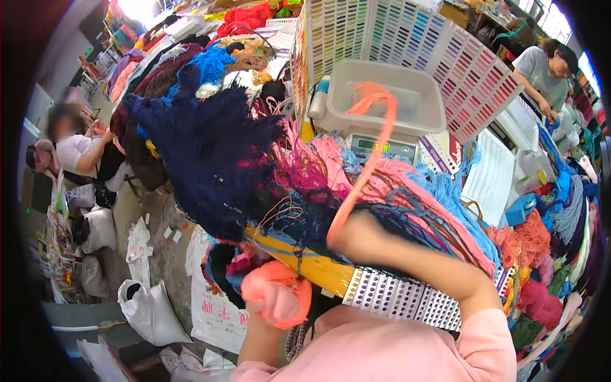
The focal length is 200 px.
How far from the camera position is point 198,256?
1017 mm

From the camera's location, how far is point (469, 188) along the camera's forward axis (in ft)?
1.41

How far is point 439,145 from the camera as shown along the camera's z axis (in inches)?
18.53

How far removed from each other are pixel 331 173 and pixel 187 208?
346mm

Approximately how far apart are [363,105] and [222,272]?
2.809 feet

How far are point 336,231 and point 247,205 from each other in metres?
0.21

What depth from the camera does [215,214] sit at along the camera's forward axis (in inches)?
15.81

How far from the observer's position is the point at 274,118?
425mm

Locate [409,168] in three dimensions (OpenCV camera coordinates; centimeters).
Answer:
(22.7, -4.4, 44.2)

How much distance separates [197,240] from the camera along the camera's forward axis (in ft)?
3.44

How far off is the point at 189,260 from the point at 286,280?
1.05m

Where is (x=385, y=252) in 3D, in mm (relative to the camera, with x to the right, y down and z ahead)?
(115, 111, 301)

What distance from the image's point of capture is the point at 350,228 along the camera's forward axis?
1.084 ft

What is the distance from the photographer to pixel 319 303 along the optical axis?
46.6cm

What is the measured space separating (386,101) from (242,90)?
35.7 cm

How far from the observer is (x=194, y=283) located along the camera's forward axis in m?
0.96

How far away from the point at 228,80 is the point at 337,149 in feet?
1.03

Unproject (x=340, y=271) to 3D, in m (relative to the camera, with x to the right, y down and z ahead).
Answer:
(0.056, 0.199, 0.429)
